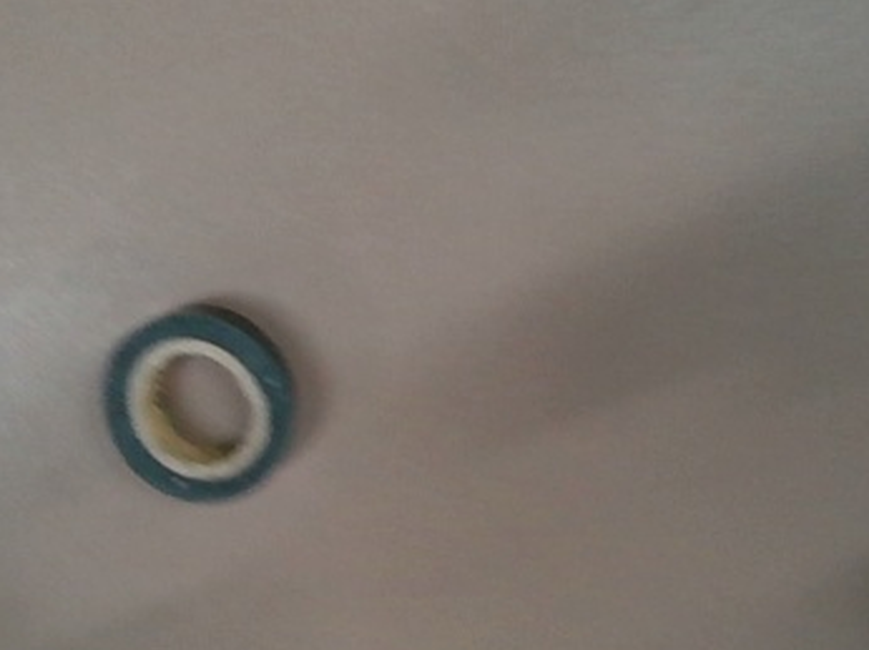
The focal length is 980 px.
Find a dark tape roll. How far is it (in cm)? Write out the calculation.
Location: (192, 470)
Endpoints: (158, 319), (243, 489)
Span in pixels = √((243 - 158)² + (489 - 319)²) = 190 px
Actual span ≈ 5.3 cm
Depth = focal length · actual span / span in pixels = 980 · 5.3 / 190 = 27.3 cm
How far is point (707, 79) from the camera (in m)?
0.257
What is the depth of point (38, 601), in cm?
29.7
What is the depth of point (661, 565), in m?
0.289
